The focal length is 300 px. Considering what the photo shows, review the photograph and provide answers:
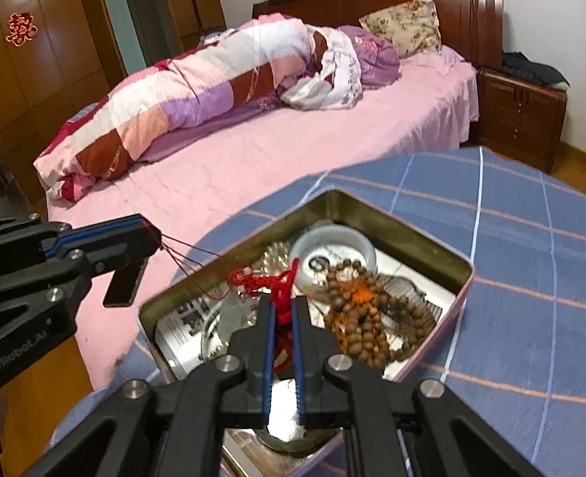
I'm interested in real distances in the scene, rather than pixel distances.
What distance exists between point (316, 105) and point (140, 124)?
55.5cm

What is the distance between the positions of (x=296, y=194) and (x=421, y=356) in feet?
0.725

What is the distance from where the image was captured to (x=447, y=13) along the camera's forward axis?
1.157 m

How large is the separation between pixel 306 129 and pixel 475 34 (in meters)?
1.286

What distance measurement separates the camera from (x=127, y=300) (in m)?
0.446

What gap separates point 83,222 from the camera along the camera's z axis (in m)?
0.664

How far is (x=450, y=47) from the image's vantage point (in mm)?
1270

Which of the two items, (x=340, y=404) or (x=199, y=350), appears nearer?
(x=340, y=404)

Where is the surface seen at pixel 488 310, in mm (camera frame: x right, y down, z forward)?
(155, 58, 197)

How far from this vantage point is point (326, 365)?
74 mm

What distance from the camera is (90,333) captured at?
1.372 ft

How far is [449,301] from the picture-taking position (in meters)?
0.202

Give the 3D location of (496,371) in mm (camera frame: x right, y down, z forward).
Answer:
(145, 95, 161)

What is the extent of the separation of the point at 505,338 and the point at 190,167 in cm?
76.3

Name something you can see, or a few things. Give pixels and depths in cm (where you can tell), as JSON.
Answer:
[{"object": "red knotted tassel", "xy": [281, 286]}, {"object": "thin red cord", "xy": [183, 254]}, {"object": "open tin", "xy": [395, 238], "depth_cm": 23.5}]

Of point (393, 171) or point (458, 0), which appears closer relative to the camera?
point (393, 171)

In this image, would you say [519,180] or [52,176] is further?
[52,176]

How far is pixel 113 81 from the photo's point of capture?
1.983 meters
